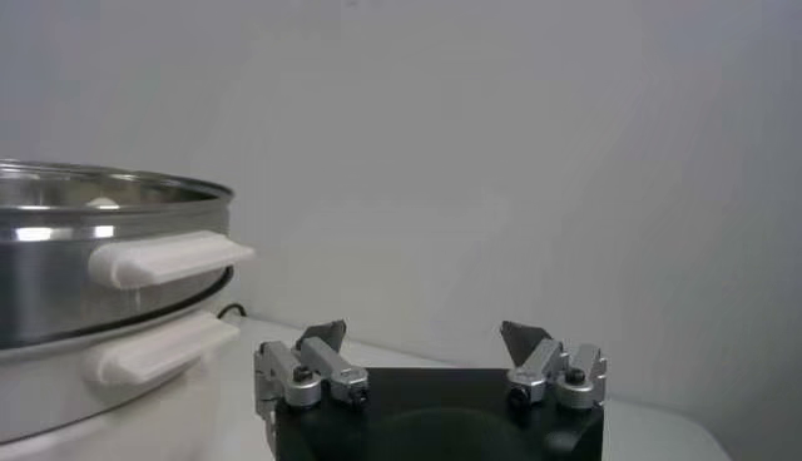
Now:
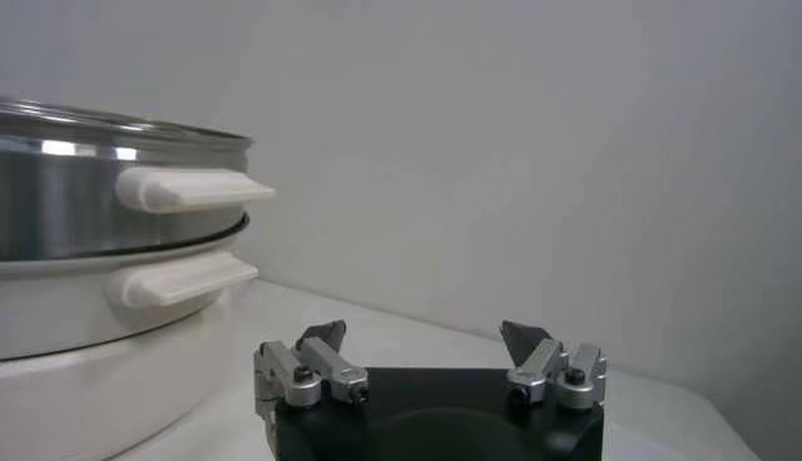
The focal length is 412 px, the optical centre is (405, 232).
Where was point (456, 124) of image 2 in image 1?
[438, 160]
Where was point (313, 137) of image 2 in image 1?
[298, 176]
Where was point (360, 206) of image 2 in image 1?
[347, 243]
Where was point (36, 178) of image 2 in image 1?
[10, 266]
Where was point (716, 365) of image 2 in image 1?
[709, 390]
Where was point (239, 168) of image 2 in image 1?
[220, 227]
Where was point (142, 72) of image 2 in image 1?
[127, 118]
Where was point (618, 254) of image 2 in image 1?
[604, 283]
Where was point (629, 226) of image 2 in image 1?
[614, 254]
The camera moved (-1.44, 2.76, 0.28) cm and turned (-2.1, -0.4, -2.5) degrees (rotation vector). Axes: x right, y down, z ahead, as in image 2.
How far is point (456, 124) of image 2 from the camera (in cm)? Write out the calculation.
Match in image 1: (438, 160)
Lens distortion: small
With the camera's turn undone = (438, 160) rotated by (2.1, 0.4, 2.5) degrees = (445, 146)
Parallax in y = 146 - 124 = 22 px
Pixels from centre = 146 - 232 = -86 px
Depth = (focal length * move down - pixels from centre * move ahead) / parallax = (412 * 2.76 - (-86) * 0.28) / 22 = (1137.12 - (-24.08)) / 22 = 1161.2 / 22 = 52.8 cm
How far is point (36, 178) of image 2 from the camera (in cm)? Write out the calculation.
Match in image 1: (10, 266)
Lens distortion: small
With the camera's turn undone = (10, 266) rotated by (2.1, 0.4, 2.5) degrees = (15, 234)
Parallax in y = 234 - 178 = 56 px
Pixels from centre = 234 - 232 = 2 px
Depth = (focal length * move down - pixels from centre * move ahead) / parallax = (412 * 2.76 - 2 * 0.28) / 56 = (1137.12 - 0.56) / 56 = 1136.56 / 56 = 20.3 cm
